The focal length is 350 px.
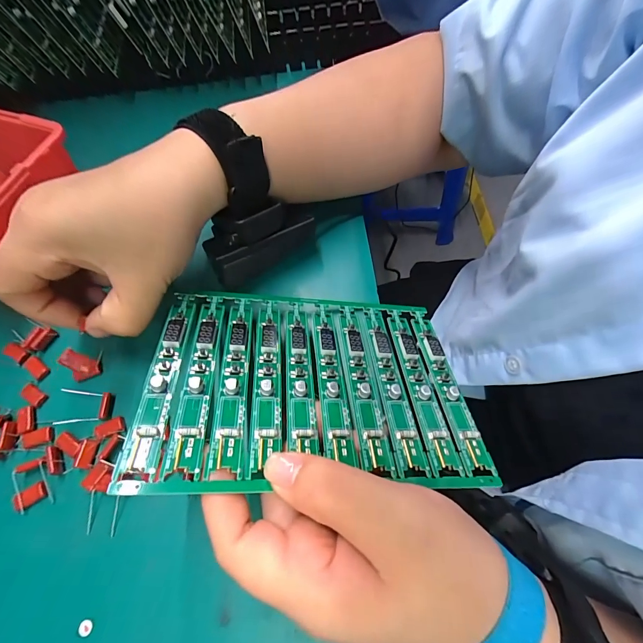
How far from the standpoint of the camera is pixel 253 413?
0.541ft

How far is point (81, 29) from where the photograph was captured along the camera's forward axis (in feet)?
0.925

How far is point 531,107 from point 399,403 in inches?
7.84

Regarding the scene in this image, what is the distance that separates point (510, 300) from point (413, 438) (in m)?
0.111

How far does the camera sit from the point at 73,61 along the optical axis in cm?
30.8

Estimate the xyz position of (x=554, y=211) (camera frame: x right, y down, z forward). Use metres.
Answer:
(0.124, -0.059, 0.187)

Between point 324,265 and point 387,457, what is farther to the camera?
point 324,265

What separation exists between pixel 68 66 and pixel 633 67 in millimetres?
411

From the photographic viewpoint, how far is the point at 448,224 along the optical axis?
106.8 cm

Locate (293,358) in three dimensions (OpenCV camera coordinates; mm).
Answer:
(-15, 20, 192)

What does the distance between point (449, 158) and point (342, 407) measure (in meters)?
0.231

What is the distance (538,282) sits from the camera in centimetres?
18.7

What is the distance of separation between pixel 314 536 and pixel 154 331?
0.173 m

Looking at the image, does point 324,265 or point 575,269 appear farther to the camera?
point 324,265

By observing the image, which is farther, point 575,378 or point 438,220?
point 438,220

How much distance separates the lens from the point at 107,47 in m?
0.304

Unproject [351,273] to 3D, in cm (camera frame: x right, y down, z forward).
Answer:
(2.2, -3.6, 26.0)

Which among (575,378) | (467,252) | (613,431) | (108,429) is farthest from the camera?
(467,252)

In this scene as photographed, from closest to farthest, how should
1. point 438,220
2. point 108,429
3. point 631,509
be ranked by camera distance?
point 631,509 < point 108,429 < point 438,220

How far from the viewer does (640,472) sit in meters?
0.148

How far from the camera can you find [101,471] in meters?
0.196

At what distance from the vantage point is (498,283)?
0.839 ft
